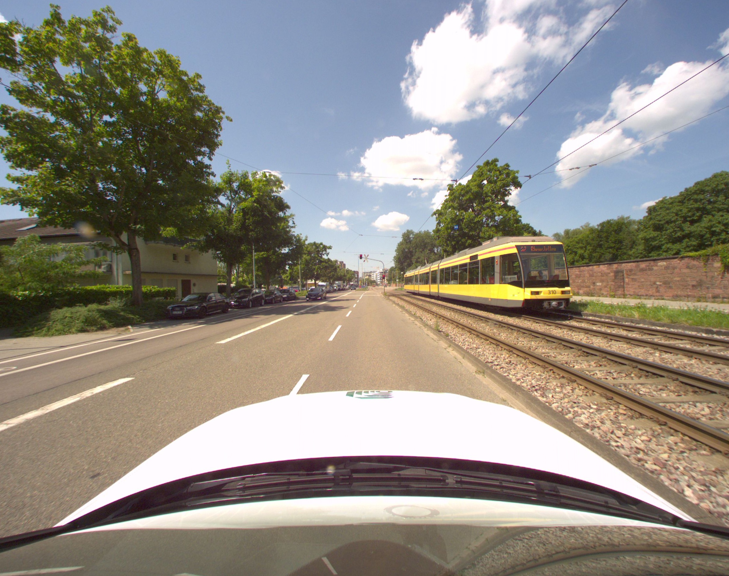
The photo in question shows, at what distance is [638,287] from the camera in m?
15.3

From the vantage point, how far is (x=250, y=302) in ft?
76.5

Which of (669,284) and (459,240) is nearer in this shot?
(669,284)

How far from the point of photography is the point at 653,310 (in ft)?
30.4

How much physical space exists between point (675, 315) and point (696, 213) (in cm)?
5791

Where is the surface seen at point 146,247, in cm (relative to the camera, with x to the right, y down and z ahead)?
(-2019, -368, 2638)

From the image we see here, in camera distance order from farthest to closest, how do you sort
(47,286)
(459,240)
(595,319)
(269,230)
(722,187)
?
1. (722,187)
2. (459,240)
3. (269,230)
4. (47,286)
5. (595,319)

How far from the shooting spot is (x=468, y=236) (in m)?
37.2

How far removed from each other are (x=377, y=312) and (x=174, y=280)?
24840 millimetres

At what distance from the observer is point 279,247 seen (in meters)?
36.2

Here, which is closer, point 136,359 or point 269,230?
point 136,359

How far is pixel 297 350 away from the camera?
6712mm

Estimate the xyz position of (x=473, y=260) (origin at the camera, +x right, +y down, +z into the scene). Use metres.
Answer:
(6.03, -1.52, 15.72)

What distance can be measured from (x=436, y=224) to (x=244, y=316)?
2934 centimetres

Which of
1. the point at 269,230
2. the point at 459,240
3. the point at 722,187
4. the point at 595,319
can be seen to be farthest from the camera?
the point at 722,187

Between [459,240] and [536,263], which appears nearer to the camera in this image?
[536,263]

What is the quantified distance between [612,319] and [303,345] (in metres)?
10.6

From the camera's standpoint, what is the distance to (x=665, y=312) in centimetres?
894

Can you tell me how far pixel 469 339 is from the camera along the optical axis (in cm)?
759

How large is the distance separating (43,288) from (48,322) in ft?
16.9

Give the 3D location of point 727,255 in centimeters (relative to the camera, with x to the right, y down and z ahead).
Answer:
(1439, -126, 1125)

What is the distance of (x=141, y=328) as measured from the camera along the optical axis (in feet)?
42.3

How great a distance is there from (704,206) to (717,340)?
63171mm
